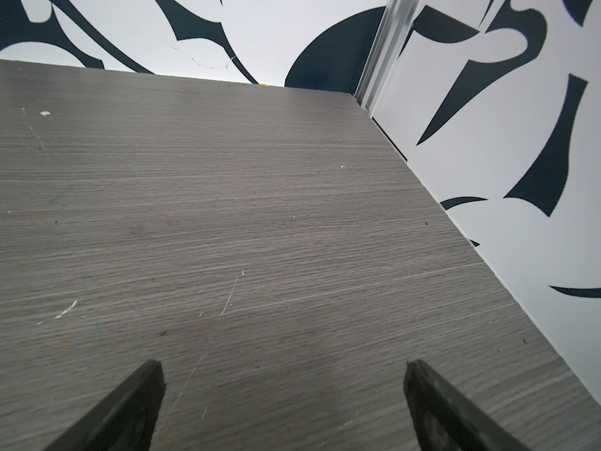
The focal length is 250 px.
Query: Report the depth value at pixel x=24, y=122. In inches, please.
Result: 8.8 in
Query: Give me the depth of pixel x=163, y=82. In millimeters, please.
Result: 324 mm
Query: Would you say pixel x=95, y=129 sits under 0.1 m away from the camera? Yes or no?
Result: no
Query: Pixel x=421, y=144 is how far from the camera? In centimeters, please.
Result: 39.4 cm
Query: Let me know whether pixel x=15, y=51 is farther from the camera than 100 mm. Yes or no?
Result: yes
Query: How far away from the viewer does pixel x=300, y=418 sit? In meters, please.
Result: 0.137 m
